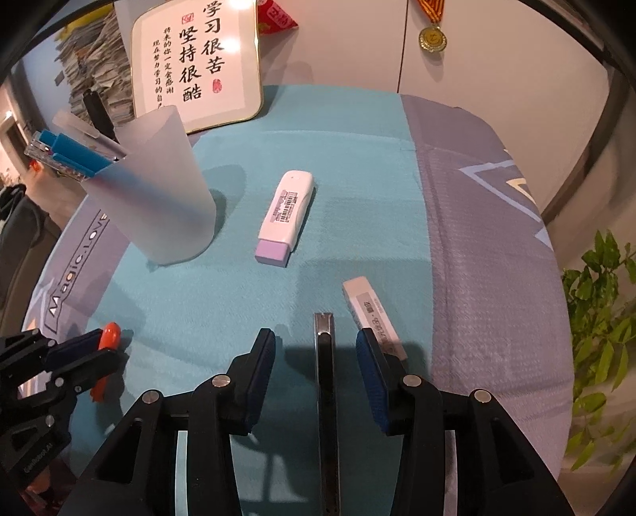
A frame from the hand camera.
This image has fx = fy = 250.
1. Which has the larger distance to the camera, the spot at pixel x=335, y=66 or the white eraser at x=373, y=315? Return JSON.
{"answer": "spot at pixel x=335, y=66"}
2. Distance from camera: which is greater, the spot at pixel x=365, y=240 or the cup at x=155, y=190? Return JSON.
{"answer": "spot at pixel x=365, y=240"}
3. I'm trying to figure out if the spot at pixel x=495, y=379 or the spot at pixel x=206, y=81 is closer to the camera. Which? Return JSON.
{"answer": "spot at pixel x=495, y=379"}
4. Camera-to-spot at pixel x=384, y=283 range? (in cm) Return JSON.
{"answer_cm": 14.9}
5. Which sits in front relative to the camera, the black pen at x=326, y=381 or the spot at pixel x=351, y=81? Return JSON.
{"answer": "black pen at x=326, y=381"}
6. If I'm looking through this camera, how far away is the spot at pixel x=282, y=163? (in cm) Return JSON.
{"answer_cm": 21.0}
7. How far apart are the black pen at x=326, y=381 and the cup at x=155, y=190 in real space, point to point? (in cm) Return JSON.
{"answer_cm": 13.8}
